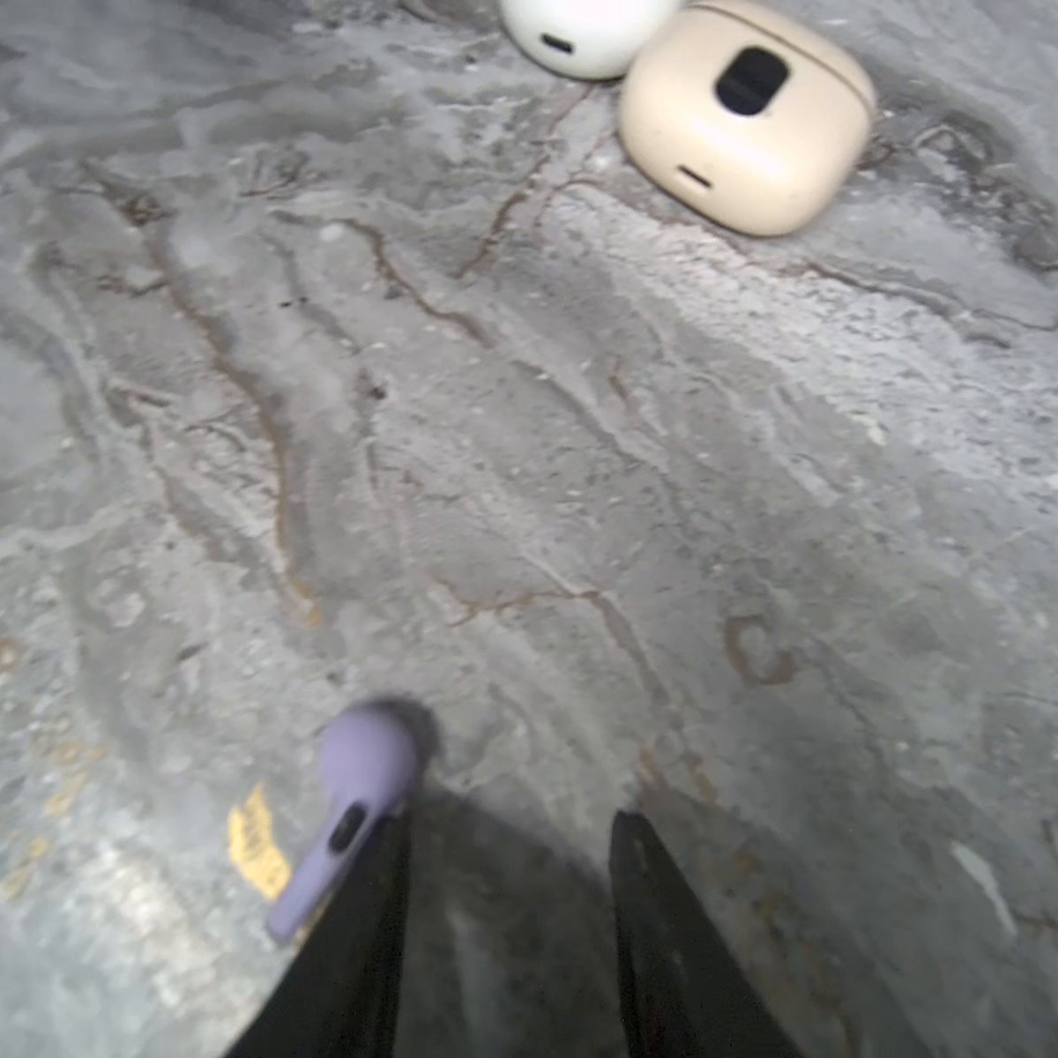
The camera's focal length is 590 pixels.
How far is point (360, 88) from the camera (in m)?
0.15
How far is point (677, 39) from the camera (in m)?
0.13
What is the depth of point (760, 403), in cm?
12.8
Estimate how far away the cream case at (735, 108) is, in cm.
12.7
